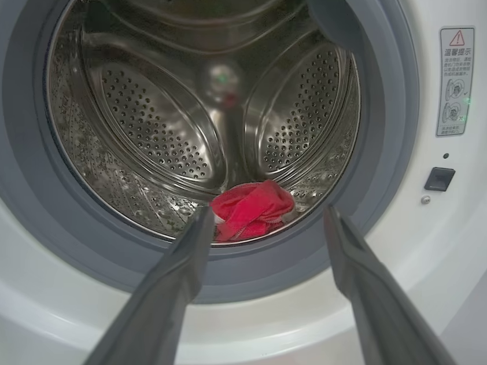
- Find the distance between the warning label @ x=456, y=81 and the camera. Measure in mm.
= 200
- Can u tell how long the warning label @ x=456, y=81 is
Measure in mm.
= 81
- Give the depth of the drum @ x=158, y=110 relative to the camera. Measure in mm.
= 507
